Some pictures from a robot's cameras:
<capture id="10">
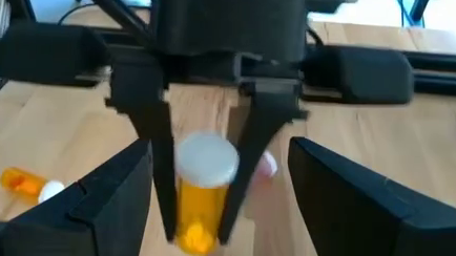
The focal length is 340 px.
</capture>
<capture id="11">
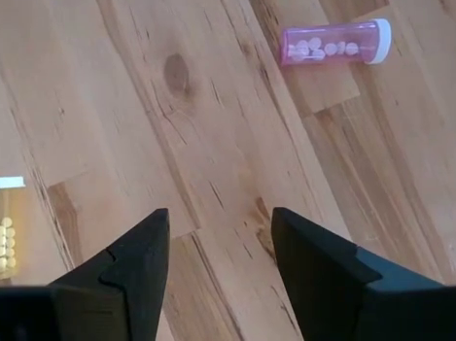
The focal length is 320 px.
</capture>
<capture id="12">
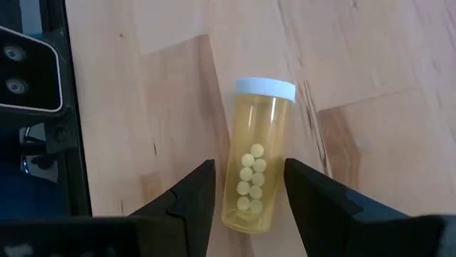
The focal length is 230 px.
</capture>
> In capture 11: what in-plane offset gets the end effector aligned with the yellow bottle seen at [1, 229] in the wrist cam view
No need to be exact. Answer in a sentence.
You point straight at the yellow bottle seen at [1, 229] after moving 14 cm to the left and 6 cm down.
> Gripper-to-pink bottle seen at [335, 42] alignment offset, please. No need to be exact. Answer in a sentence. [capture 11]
For a straight-on approach to the pink bottle seen at [335, 42], shift the end effector 8 cm to the right and 6 cm up.
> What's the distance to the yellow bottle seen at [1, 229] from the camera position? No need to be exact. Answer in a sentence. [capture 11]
From where the picture was taken, the yellow bottle seen at [1, 229] is about 21 cm away.
